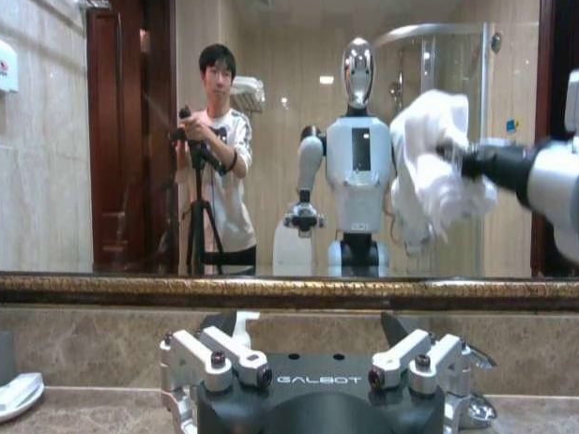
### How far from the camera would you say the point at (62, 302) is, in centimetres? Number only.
60.7

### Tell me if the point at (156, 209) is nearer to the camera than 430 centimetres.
yes

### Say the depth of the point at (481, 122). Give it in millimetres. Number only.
2146

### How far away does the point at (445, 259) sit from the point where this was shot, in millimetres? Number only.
2372

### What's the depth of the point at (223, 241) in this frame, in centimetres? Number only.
155.0

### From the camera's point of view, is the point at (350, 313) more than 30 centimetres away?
yes

